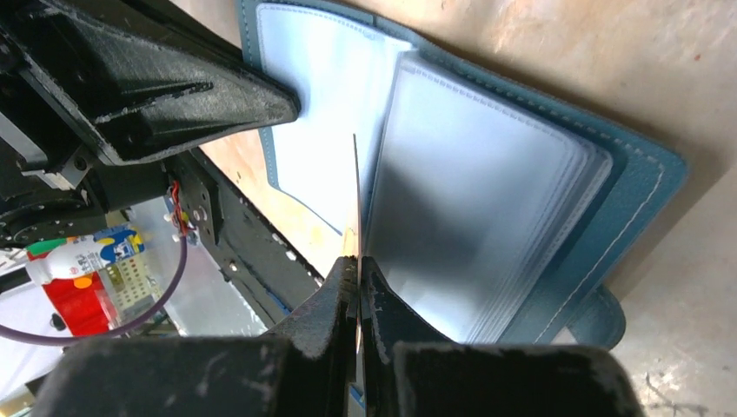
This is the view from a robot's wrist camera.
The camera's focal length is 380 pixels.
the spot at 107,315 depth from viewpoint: 75 centimetres
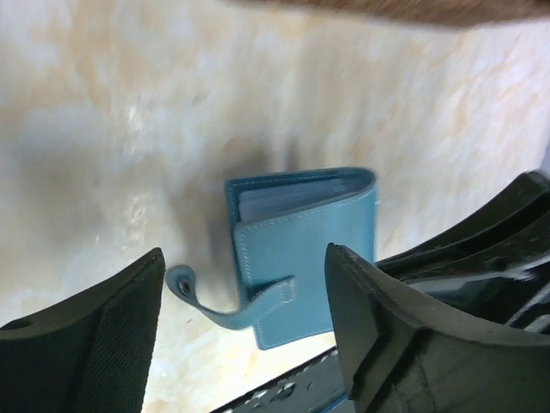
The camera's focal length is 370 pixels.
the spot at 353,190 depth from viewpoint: 18 centimetres
